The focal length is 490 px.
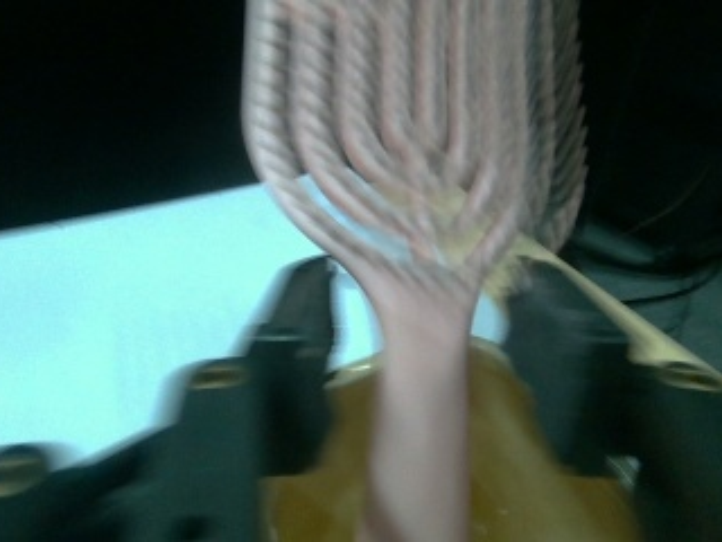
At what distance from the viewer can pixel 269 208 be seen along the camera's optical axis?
0.403 meters

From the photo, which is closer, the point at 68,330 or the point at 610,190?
the point at 68,330

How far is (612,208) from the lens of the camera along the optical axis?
1.372 metres

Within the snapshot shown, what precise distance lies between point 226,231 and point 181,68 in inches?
8.84

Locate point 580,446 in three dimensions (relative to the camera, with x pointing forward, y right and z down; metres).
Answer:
(0.073, 0.033, 0.027)

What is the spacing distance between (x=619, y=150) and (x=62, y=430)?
1400 mm

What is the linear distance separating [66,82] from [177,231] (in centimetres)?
21.4

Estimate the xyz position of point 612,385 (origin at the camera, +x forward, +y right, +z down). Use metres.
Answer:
(0.070, 0.037, 0.017)

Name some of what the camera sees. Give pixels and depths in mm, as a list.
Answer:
- brush handle (416, 373): 93 mm

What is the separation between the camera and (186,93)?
51.1 cm

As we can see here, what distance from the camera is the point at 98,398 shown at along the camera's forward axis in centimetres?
25.1

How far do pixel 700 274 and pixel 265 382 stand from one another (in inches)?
61.79

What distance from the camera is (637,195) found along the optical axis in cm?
129.6

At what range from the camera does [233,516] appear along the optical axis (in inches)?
1.91

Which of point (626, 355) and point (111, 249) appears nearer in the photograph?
point (626, 355)

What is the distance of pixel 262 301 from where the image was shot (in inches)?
12.25

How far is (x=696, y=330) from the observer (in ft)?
3.795
